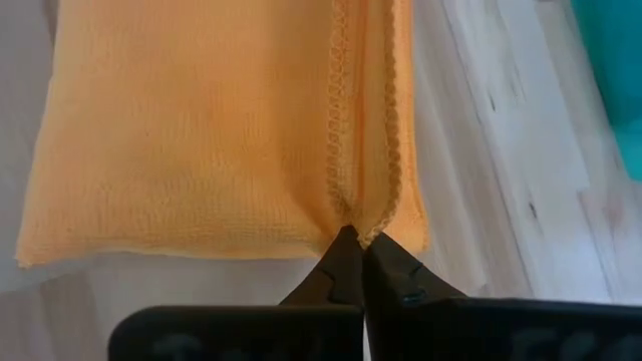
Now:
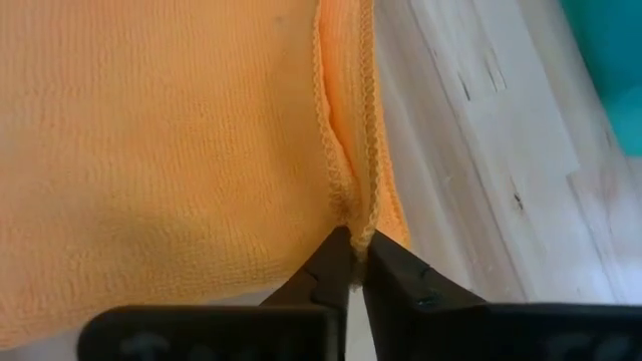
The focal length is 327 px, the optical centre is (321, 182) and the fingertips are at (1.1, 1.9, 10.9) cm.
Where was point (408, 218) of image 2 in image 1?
[430, 212]
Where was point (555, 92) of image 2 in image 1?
[570, 114]
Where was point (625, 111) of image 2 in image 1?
[633, 139]
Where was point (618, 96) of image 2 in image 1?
[628, 125]
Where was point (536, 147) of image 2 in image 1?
[551, 162]
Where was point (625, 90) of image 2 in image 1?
[635, 120]
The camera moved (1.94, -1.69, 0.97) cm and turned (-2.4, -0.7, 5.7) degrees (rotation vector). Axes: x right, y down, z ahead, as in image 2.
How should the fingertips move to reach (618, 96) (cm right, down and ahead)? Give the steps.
In image 1: (628, 125)
Lens distortion: small, but the shift is too small to rely on once the turn is undone
Depth ≈ 24.5 cm
Right of the camera ≈ 22.6 cm
Down from the camera ≈ -6.5 cm
Offset = (right, down, depth) - fingertips = (22.6, -6.5, 24.5) - (1.1, 1.9, 10.9) = (21.5, -8.4, 13.6) cm
Between the fingers? no
